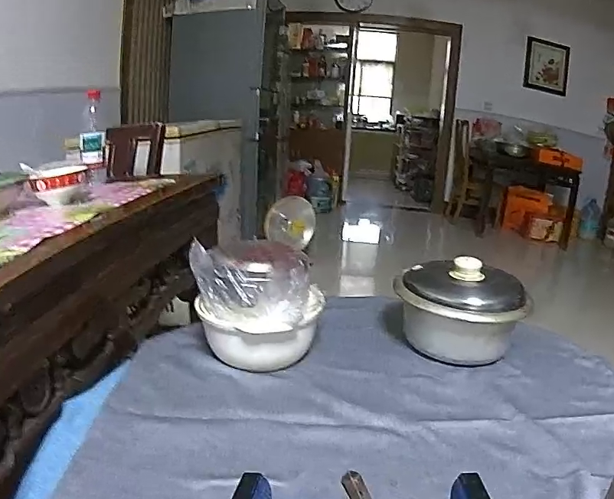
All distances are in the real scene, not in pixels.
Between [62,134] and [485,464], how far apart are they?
2167 millimetres

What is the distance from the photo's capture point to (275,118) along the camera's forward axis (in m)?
3.549

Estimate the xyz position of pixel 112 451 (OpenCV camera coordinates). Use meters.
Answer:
(-0.223, 0.212, 0.458)

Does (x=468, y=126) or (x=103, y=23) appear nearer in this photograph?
(x=103, y=23)

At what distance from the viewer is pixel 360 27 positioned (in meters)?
4.511

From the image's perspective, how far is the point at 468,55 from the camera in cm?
439.0

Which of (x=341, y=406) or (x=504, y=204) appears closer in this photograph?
(x=341, y=406)

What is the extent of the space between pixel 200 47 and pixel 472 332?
9.434 ft

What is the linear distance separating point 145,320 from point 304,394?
13.81 inches

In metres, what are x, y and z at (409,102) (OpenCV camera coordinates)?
(1.046, -1.627, 4.859)

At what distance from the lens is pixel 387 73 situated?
15.719ft

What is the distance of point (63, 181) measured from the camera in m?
0.776

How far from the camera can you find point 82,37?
6.494ft

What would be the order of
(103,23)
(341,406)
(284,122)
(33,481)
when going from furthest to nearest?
(284,122), (103,23), (341,406), (33,481)

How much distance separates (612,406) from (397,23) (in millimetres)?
4660

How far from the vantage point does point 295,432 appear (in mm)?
505

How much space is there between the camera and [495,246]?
146.52 inches

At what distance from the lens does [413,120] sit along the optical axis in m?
4.891

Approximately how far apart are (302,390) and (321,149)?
14.636 ft

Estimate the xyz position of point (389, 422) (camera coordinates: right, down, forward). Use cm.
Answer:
(9.7, 20.4, 52.3)

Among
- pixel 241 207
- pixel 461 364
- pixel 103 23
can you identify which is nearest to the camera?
pixel 461 364

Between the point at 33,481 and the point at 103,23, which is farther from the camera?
the point at 103,23

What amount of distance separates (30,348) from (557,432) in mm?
645
